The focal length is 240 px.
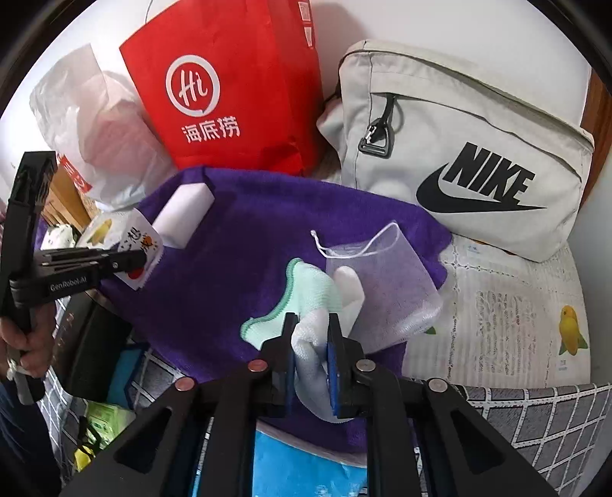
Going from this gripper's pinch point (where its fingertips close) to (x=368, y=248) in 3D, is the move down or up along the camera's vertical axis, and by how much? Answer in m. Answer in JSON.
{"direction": "up", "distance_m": 0.047}

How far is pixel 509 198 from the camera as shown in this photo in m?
0.155

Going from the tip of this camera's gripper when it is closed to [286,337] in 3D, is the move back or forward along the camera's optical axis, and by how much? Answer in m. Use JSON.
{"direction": "back", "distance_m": 0.036}

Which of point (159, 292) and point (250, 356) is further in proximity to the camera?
point (159, 292)

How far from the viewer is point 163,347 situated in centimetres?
14.9

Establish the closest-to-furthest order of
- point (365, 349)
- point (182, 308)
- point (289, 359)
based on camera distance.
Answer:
point (289, 359)
point (365, 349)
point (182, 308)

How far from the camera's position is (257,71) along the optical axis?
0.169m

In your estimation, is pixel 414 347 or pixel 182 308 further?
pixel 182 308

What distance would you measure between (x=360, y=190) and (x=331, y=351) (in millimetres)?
184

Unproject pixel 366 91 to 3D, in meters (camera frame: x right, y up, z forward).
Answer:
(0.054, 0.163, 0.181)

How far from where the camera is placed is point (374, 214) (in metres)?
0.213

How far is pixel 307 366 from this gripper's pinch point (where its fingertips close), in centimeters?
4.3

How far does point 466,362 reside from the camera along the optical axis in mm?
150

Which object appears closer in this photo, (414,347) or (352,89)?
(414,347)

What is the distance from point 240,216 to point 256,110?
12.3cm

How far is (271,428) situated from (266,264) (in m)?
0.148

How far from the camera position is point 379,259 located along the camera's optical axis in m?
0.189

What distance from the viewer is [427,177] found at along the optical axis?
0.182 metres

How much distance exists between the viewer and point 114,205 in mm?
307

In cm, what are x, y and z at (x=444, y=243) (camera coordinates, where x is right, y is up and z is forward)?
(13.2, 1.7, 20.6)

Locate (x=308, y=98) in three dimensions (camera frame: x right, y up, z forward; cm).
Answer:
(-0.3, 18.9, 22.9)

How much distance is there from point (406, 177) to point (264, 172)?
157mm

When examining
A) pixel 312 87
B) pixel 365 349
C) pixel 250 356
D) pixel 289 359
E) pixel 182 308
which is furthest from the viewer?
pixel 312 87

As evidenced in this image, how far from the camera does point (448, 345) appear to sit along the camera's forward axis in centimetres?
16.2

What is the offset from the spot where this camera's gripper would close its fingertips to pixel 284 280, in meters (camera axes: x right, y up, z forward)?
(-0.024, 0.019, 0.080)

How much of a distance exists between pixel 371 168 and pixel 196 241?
20.5cm

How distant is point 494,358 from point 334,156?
30.6 cm
